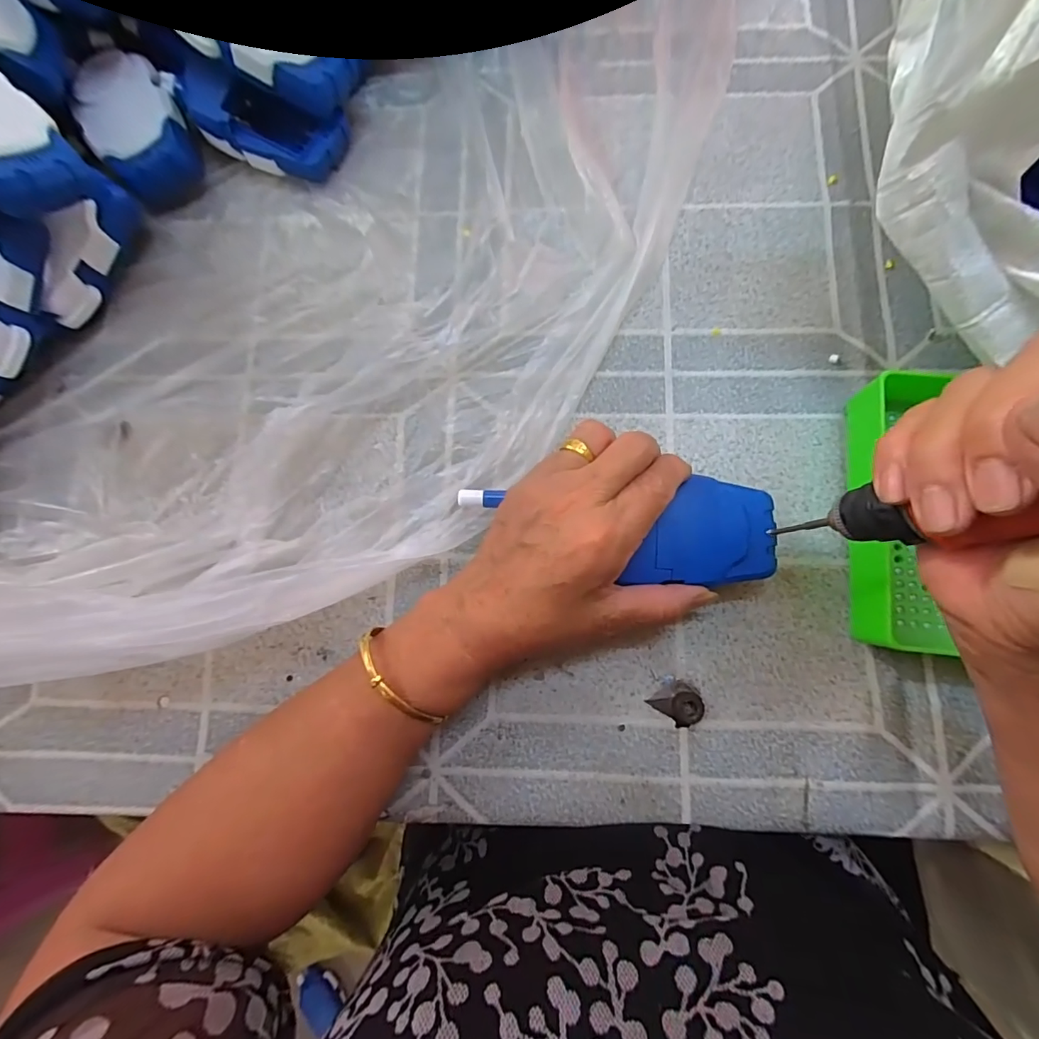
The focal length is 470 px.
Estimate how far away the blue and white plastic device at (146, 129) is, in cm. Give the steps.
Endpoints: (106, 49), (163, 209)
Real span ≈ 11.5 cm
Span in the image = √((163 - 106)² + (209 - 49)²) = 170 px
Distance = focal length · real span / span in the image = 470 · 11.5 / 170 = 31.8 cm
